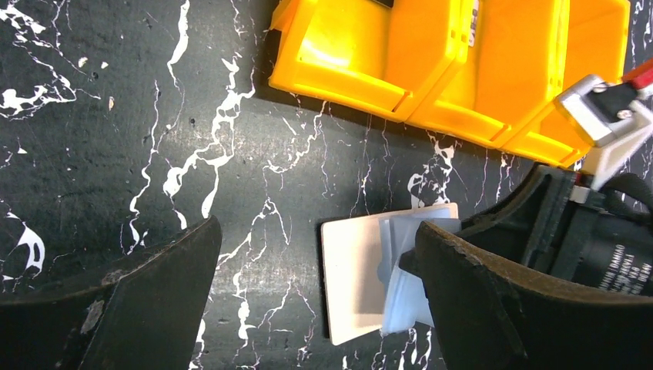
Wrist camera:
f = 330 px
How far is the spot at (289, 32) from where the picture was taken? Somewhere near 20.8 centimetres.
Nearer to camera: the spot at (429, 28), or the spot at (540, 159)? The spot at (429, 28) sits closer.
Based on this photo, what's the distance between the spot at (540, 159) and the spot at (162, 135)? It's about 38.2 centimetres.
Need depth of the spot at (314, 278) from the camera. 28.0 centimetres from the camera.
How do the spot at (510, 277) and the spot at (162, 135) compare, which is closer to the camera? It looks like the spot at (510, 277) is nearer.
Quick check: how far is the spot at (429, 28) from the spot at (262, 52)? My estimate is 13.1 centimetres.
